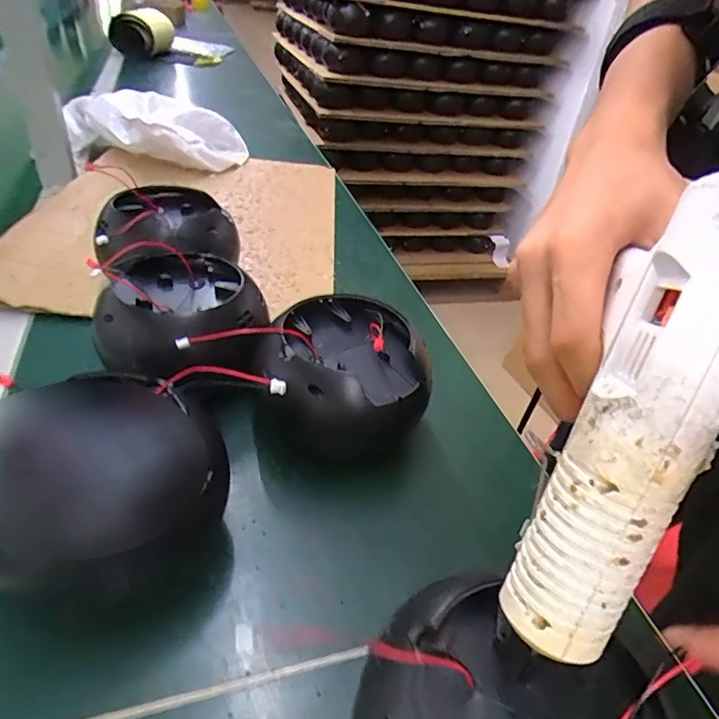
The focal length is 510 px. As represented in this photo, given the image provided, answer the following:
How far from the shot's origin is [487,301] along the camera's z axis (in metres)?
1.946

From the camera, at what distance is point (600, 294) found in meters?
0.211

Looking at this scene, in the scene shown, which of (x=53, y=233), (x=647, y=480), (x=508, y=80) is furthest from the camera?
(x=508, y=80)

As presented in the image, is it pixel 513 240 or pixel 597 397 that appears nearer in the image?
pixel 597 397

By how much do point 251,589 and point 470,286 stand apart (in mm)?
1751

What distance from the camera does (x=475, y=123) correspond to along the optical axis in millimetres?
1741

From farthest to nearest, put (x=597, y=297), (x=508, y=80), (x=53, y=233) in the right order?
(x=508, y=80) → (x=53, y=233) → (x=597, y=297)

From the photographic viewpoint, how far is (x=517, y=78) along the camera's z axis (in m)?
1.661

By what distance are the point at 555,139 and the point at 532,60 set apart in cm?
27.2

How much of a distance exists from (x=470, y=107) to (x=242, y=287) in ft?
5.222

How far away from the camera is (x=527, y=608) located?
182 mm

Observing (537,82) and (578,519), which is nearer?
(578,519)

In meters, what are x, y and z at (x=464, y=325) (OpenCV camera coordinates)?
(0.394, -0.128, 1.908)

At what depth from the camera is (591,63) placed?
1610 millimetres

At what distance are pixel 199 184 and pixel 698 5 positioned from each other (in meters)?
0.650

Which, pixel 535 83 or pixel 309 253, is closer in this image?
pixel 309 253

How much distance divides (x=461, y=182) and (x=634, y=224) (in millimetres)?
1757

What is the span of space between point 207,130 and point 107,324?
565mm

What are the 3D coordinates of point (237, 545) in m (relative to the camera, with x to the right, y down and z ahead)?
(-0.077, 0.117, 0.320)

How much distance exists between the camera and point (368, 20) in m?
1.414

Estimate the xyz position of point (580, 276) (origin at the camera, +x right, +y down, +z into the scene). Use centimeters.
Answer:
(9.2, -3.5, 21.2)

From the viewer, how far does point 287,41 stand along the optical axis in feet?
5.996

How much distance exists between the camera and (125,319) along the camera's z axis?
35.5cm
